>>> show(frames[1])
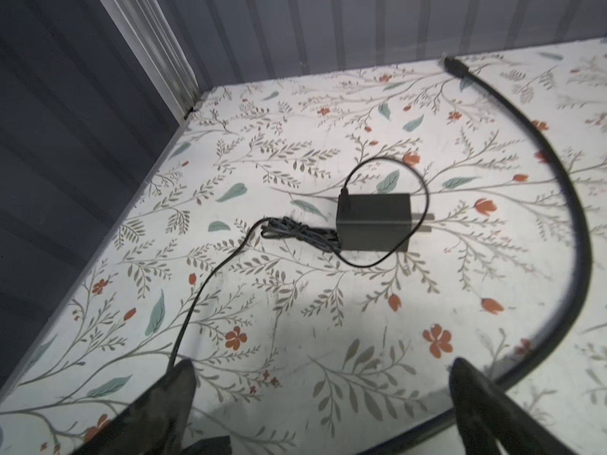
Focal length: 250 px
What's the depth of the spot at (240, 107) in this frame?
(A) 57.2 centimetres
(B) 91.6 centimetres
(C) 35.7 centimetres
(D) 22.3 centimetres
C
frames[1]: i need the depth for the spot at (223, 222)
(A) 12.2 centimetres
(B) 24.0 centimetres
B
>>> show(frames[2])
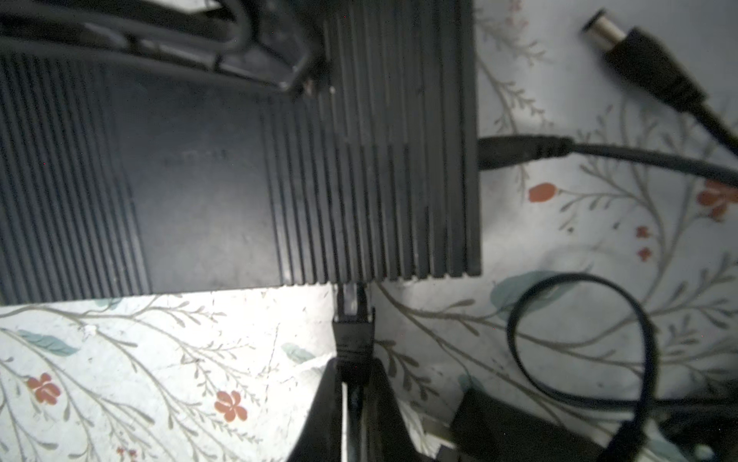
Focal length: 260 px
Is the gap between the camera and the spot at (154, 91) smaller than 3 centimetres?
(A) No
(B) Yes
A
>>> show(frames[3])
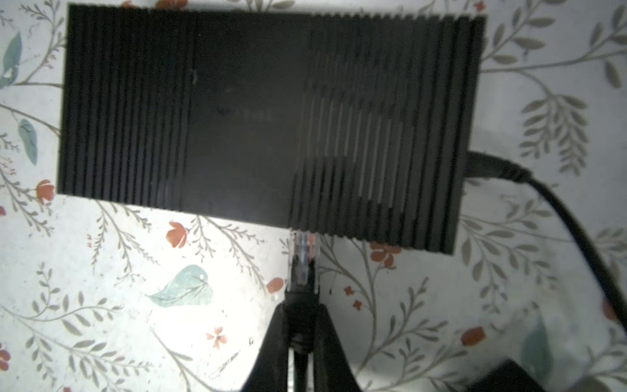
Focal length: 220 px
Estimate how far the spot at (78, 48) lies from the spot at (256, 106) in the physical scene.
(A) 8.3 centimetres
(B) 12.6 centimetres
A
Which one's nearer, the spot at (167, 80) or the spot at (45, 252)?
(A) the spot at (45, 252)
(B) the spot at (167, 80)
B
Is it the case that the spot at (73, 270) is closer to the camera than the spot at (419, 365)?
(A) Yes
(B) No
B
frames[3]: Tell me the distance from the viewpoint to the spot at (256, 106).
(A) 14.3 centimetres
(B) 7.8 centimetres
B
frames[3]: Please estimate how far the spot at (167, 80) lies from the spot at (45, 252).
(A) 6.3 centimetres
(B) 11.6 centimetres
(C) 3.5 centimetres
B
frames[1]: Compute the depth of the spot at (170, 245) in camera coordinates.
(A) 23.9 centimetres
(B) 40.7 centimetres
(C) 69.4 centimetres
A
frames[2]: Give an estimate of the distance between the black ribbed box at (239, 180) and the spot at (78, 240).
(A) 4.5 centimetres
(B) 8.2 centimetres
A
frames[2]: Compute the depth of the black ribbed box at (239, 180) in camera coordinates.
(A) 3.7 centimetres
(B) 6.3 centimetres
B
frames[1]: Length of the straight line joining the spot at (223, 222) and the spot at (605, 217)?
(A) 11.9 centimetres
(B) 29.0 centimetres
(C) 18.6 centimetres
B
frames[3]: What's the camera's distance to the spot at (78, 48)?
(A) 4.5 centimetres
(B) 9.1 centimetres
B
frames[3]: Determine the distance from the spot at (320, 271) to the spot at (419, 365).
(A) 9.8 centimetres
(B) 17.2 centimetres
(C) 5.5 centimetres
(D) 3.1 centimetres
C
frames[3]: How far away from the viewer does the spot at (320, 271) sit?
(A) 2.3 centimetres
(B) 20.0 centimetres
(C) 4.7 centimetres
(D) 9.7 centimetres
D
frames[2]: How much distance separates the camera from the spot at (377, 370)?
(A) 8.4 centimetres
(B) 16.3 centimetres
A
